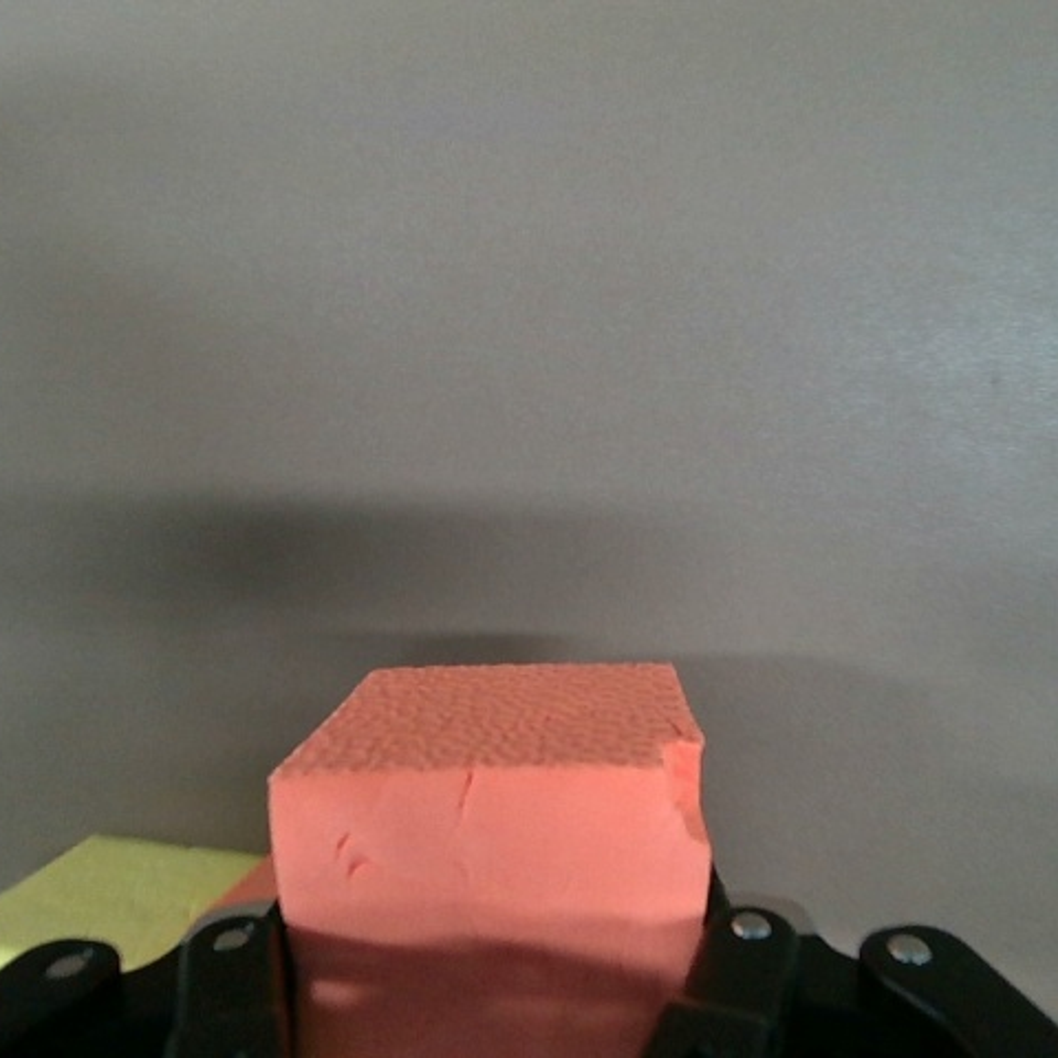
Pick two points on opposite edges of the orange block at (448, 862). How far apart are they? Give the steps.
Actual span ≈ 5.3 cm
Opposite edges: (277, 865), (709, 859)
Span in the image = √((709 − 277)² + (865 − 859)²) = 432 px
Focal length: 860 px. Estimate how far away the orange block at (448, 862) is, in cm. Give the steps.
Depth = focal length × actual span ÷ span in the image = 860 × 5.3 ÷ 432 = 10.6 cm
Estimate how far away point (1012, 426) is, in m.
0.210
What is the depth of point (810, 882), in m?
0.227
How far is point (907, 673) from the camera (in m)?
0.218
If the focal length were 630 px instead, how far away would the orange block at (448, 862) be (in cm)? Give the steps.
Depth = focal length × actual span ÷ span in the image = 630 × 5.3 ÷ 432 = 7.7 cm
